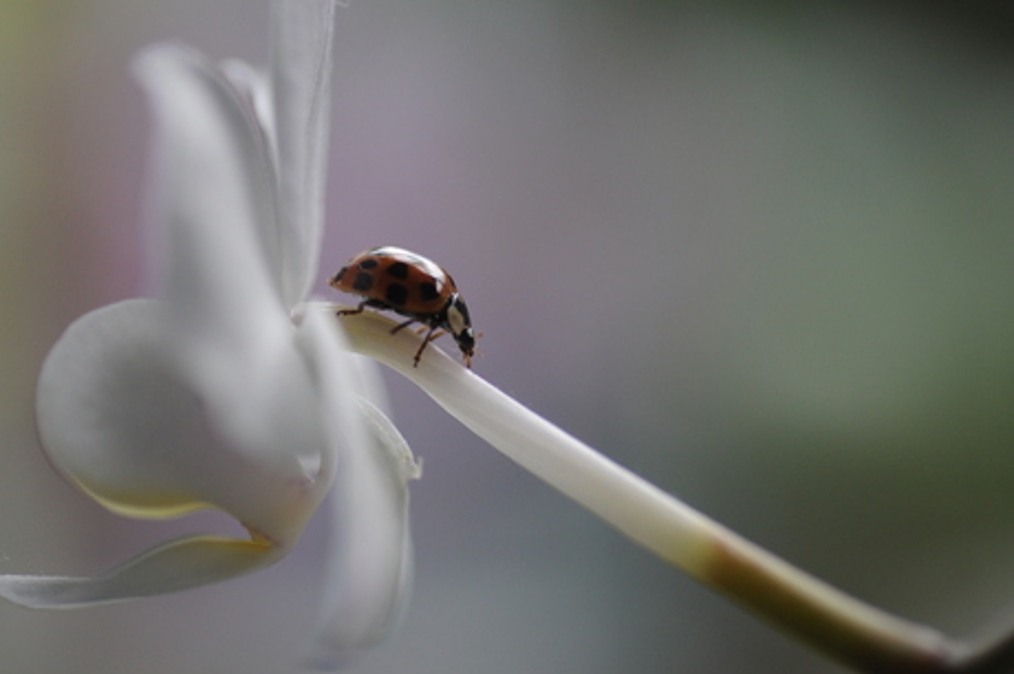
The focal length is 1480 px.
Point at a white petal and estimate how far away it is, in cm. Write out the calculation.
Pixel: (362, 514)
Opposite edges: (322, 311), (367, 642)
Span in pixels = sqrt((367 - 322)^2 + (642 - 311)^2) = 334 px
True span: about 1.5 cm
Depth = focal length * true span / span in pixels = 1480 * 1.5 / 334 = 6.6 cm
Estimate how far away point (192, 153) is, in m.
0.07
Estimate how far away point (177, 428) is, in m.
0.07
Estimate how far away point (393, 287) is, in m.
0.08
